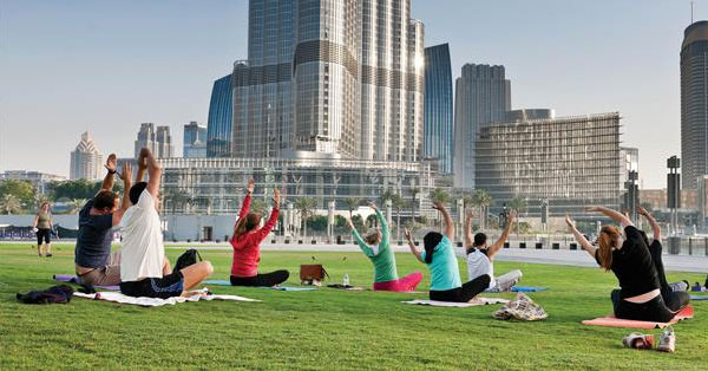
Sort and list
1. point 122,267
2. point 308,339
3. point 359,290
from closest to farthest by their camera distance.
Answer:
point 308,339 → point 122,267 → point 359,290

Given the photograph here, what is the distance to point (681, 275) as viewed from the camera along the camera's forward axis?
99.6 ft

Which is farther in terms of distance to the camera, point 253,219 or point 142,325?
point 253,219

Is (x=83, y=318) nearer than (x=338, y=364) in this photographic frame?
No

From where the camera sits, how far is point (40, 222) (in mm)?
31000

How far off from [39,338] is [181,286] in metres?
3.51

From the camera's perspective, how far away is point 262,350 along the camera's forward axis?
8.80m

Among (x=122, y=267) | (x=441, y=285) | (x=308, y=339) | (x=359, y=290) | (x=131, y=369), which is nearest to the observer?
(x=131, y=369)

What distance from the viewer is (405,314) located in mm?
12414

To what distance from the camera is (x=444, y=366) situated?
8211 millimetres

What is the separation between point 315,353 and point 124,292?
449 cm

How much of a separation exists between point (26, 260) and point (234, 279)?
13.7 m

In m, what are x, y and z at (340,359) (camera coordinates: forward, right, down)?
(8.42, -0.15, 1.90)

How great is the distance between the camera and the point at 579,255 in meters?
59.0

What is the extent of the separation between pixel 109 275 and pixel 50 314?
12.1ft

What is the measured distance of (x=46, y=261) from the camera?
27.5 metres

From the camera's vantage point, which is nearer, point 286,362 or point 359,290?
point 286,362

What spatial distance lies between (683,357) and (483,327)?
2.77 m

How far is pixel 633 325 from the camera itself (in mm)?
11680

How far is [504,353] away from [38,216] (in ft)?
83.9

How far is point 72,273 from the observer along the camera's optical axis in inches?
827

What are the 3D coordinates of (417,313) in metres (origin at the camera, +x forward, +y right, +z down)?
(12.61, 1.03, 2.09)

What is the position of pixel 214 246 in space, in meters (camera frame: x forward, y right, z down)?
(79.94, -14.49, 6.30)
